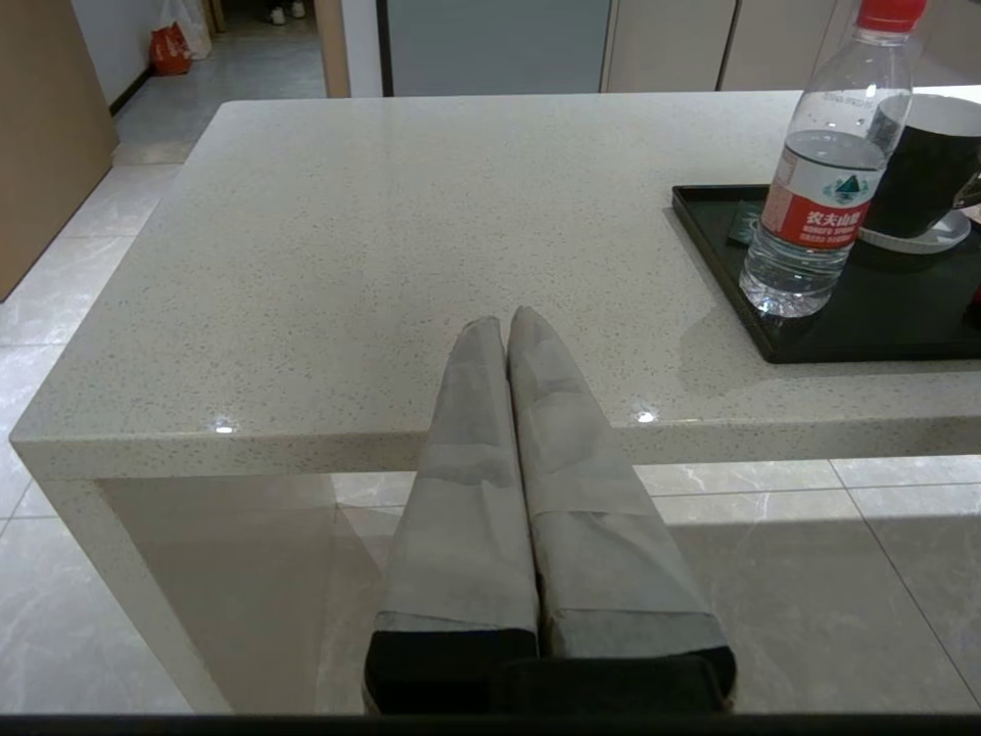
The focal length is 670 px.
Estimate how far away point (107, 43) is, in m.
3.514
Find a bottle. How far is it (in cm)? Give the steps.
Location: (848, 119)
Endpoints: (788, 132), (883, 173)
Size in pixels = √((883 − 788)² + (173 − 132)²) = 103 px
Physical size ≈ 6.5 cm
Distance from the camera = focal length × physical size / size in pixels = 670 × 6.5 / 103 = 42.3 cm
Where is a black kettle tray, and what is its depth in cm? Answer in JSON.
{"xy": [898, 315], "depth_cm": 51.3}
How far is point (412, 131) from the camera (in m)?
0.810
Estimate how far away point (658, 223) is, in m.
0.631
